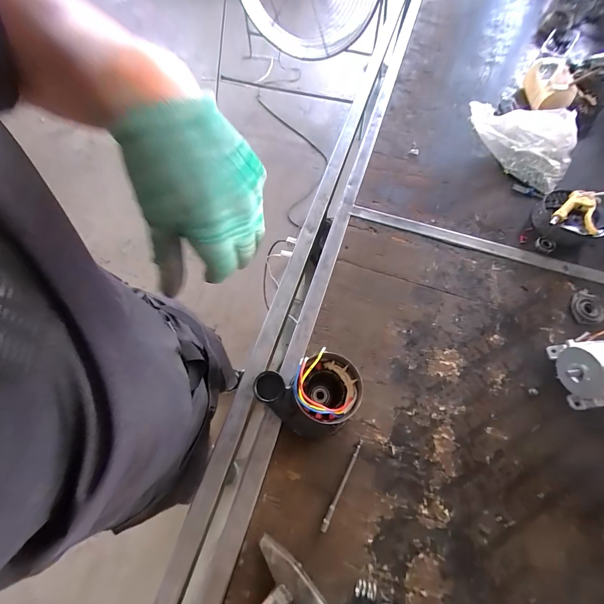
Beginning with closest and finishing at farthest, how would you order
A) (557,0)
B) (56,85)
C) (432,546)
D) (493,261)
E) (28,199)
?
(28,199)
(56,85)
(432,546)
(493,261)
(557,0)

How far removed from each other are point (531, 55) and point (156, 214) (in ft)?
4.47

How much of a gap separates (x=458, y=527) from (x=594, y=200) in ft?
2.39

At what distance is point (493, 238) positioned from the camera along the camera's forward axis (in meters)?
0.72

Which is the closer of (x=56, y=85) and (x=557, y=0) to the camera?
(x=56, y=85)

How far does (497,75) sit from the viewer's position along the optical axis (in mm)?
1000

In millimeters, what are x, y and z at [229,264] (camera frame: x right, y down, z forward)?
(-56, -29, 241)

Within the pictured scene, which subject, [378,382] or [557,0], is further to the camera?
[557,0]

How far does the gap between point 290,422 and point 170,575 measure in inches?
10.68

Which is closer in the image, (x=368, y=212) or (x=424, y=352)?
(x=424, y=352)

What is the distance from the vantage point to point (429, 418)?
564 mm

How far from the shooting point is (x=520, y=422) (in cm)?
56.0

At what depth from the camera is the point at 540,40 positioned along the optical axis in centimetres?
99.3

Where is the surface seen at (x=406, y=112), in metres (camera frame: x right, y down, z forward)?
(0.293, -0.530, 0.871)

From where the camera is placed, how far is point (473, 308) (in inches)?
25.61

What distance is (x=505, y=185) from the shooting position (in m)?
0.79

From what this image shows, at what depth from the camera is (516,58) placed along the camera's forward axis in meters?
1.04

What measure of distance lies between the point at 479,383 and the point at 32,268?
2.179 feet

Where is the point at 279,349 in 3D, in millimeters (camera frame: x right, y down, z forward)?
(-96, 203, 1338)

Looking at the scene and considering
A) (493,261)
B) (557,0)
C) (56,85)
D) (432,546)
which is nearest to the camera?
(56,85)

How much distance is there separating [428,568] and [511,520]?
0.16 meters

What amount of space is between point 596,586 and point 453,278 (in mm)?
537

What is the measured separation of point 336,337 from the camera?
617mm
